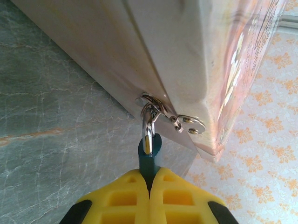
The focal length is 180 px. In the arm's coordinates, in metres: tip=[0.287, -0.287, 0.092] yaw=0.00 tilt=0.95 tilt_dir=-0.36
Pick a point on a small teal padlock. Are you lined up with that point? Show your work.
Small teal padlock: pixel (149, 156)
Spot straight below the gripper: (60, 116)
Gap right in the image ≈ 0.001 m
Gap up in the image ≈ 0.020 m, after correcting for the viewing angle (in raw pixels, the point is below the landing spot)
Image right, in the arm's axes = (cos(yaw), sin(yaw)) = (cos(0.00), sin(0.00)) = (1.000, 0.000)
Image up, in the arm's axes = (-sin(yaw), cos(yaw)) = (0.000, 1.000)
Move = gap right * image right + gap up * image up = 0.001 * (1.000, 0.000) + 0.020 * (0.000, 1.000) = (0.001, 0.020) m
New position = tip + move = (0.287, -0.287) + (0.001, 0.020) = (0.288, -0.267) m
Length of the move = sqrt(0.001^2 + 0.020^2) = 0.02002 m
Lined up (within 0.02 m)? 0.02002 >= 0.02, so no
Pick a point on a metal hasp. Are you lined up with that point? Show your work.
Metal hasp: pixel (188, 123)
Spot straight below the gripper: (60, 116)
Gap right in the image ≈ 0.022 m
Gap up in the image ≈ 0.027 m, after correcting for the viewing angle (in raw pixels, the point is below the landing spot)
Image right, in the arm's axes = (cos(yaw), sin(yaw)) = (cos(0.00), sin(0.00)) = (1.000, 0.000)
Image up, in the arm's axes = (-sin(yaw), cos(yaw)) = (0.000, 1.000)
Move = gap right * image right + gap up * image up = 0.022 * (1.000, 0.000) + 0.027 * (0.000, 1.000) = (0.022, 0.027) m
New position = tip + move = (0.287, -0.287) + (0.022, 0.027) = (0.309, -0.260) m
Length of the move = sqrt(0.022^2 + 0.027^2) = 0.035 m
Lined up (within 0.02 m)? 0.035 >= 0.02, so no
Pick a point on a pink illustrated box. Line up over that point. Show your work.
Pink illustrated box: pixel (200, 56)
Spot straight below the gripper: (60, 116)
Gap right in the image ≈ 0.013 m
Gap up in the image ≈ 0.064 m
Image right, in the arm's axes = (cos(yaw), sin(yaw)) = (cos(0.00), sin(0.00)) = (1.000, 0.000)
Image up, in the arm's axes = (-sin(yaw), cos(yaw)) = (0.000, 1.000)
Move = gap right * image right + gap up * image up = 0.013 * (1.000, 0.000) + 0.064 * (0.000, 1.000) = (0.013, 0.064) m
New position = tip + move = (0.287, -0.287) + (0.013, 0.064) = (0.300, -0.223) m
Length of the move = sqrt(0.013^2 + 0.064^2) = 0.065 m
Lined up to begin with (within 0.02 m)? 0.065 >= 0.02, so no
